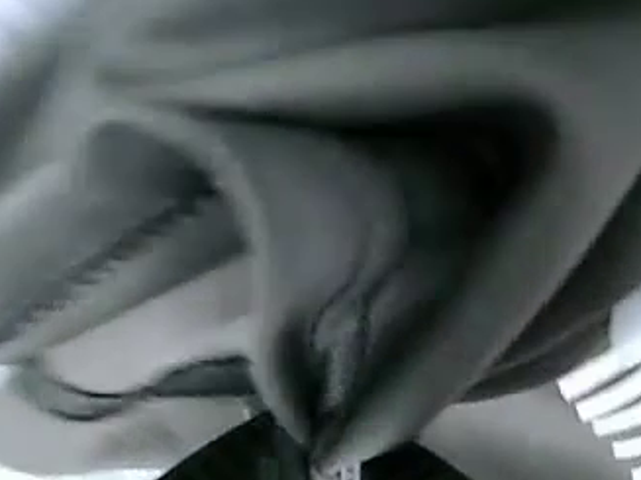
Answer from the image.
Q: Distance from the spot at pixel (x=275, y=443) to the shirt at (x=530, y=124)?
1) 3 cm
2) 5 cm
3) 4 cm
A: 2
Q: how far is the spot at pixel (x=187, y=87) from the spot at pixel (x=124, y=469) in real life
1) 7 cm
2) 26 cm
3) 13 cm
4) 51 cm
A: 1
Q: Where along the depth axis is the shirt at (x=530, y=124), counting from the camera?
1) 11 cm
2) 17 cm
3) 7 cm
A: 1
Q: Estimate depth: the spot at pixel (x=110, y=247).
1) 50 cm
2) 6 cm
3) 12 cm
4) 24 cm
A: 3
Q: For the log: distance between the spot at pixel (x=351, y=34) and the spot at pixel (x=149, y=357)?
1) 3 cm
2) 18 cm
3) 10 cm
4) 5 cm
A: 4
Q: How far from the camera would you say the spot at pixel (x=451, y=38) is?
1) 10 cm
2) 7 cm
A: 1
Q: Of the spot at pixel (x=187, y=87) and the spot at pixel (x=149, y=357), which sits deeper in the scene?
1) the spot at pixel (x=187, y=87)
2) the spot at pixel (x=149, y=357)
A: 2
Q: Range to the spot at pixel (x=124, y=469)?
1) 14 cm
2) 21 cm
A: 1
